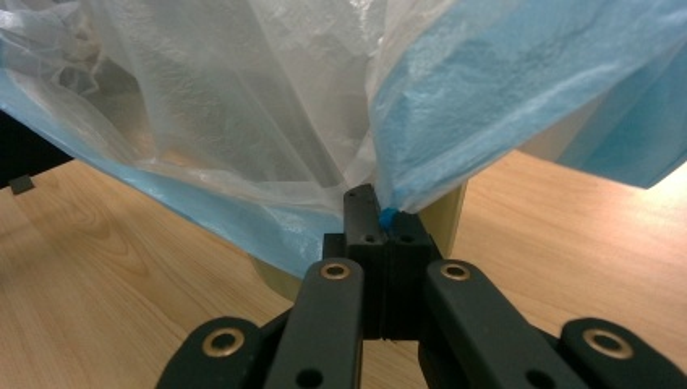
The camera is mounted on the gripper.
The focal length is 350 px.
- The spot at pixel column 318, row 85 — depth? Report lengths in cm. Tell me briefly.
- It's 13.0 cm away.
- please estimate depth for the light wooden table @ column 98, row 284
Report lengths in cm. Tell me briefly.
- 27.2 cm or so.
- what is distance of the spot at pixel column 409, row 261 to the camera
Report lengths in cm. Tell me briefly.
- About 7.8 cm.
